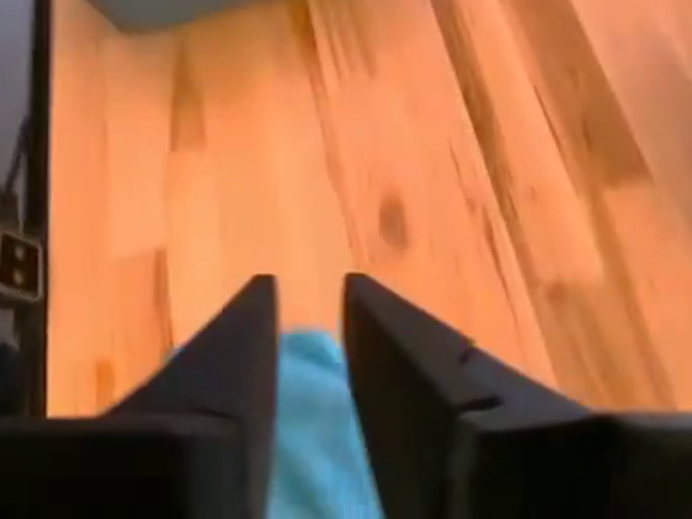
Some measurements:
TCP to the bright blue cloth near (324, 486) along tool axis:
11.8 cm
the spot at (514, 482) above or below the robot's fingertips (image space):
Below
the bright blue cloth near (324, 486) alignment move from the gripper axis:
Right by 1.9 cm, then down by 17.3 cm
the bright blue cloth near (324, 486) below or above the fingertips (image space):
Below
